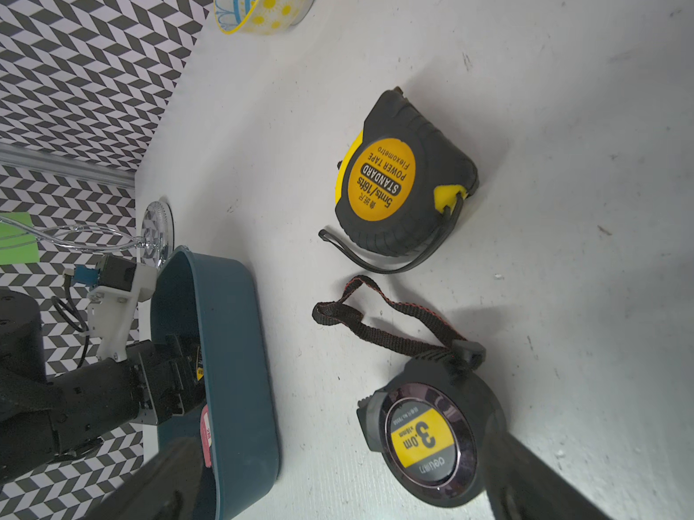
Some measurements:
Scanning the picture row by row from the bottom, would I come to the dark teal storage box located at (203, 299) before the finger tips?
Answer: Nope
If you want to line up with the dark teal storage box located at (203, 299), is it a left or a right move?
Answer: Left
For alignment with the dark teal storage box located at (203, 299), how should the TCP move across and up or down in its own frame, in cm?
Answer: 9.9 centimetres left, then 4.2 centimetres down
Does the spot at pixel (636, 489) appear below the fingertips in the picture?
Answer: Yep
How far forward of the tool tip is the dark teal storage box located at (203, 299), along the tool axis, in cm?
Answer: Roughly 15.2 centimetres
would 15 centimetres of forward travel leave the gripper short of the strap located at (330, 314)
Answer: Nope
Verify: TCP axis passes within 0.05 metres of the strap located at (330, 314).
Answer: Yep
